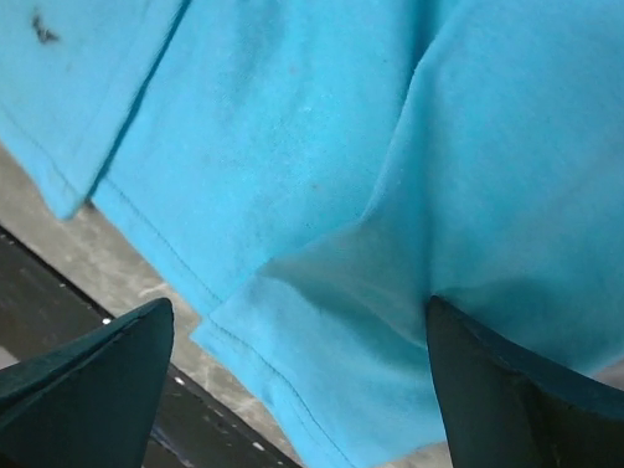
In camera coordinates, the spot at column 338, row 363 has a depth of 16.9 centimeters.
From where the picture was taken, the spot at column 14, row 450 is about 7.1 centimeters away.
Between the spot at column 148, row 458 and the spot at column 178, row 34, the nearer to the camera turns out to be the spot at column 178, row 34.
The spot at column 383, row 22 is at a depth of 12.1 centimeters.
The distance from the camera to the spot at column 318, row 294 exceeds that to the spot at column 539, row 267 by 3.7 centimeters.
